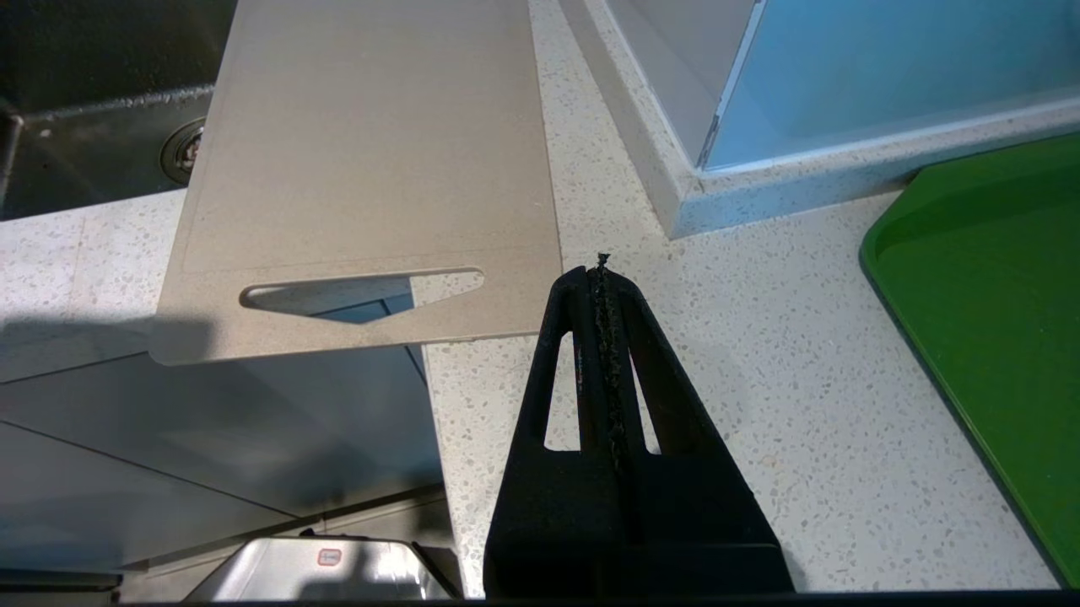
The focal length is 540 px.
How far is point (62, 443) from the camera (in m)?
0.479
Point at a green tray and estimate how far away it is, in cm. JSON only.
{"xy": [969, 254], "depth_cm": 35.3}
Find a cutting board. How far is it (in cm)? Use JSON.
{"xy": [373, 175], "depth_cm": 37.5}
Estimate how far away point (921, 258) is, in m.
0.351
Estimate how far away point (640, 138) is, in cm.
35.2
